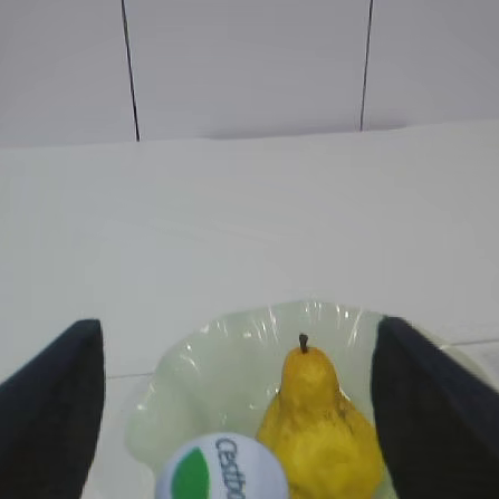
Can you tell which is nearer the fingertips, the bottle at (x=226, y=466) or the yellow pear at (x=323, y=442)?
The bottle, it's closer.
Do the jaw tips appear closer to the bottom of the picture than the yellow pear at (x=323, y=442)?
No.
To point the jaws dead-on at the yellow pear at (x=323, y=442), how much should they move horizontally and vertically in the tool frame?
The gripper should go 4.7 cm to the right and 14.4 cm down.
